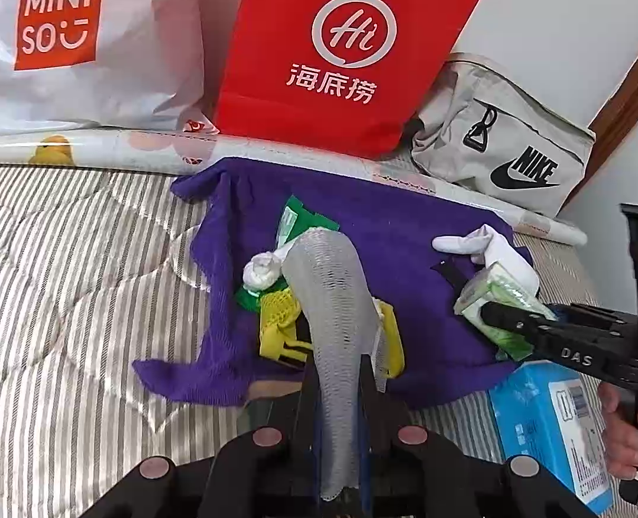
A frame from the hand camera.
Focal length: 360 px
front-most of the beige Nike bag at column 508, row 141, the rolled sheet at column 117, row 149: The rolled sheet
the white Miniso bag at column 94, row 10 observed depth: 19.1 centimeters
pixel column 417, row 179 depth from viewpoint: 40.0 centimeters
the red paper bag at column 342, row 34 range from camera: 30.9 centimeters
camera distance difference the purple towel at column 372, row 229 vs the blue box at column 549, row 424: 14.4 centimeters
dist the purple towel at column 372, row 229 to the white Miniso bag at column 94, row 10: 33.1 centimeters
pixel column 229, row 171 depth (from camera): 29.9 centimeters
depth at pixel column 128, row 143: 28.5 centimeters
